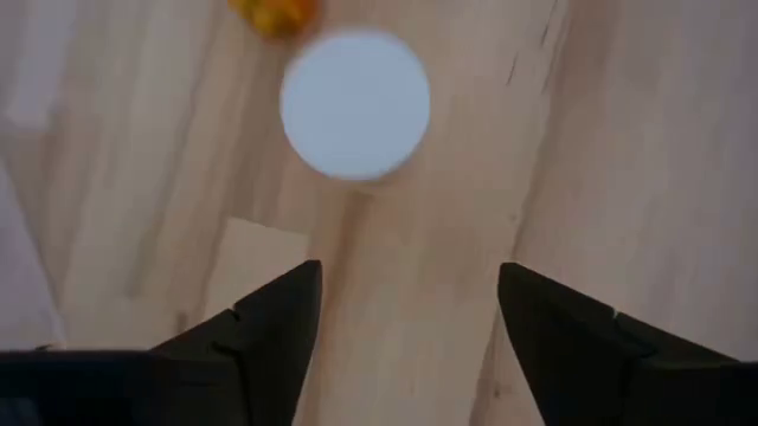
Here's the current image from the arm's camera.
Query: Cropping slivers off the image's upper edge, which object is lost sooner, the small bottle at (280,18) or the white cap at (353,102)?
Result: the small bottle
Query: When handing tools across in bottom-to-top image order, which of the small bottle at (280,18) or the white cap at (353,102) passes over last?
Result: the small bottle
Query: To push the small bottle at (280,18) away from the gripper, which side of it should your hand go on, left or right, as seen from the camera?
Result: right
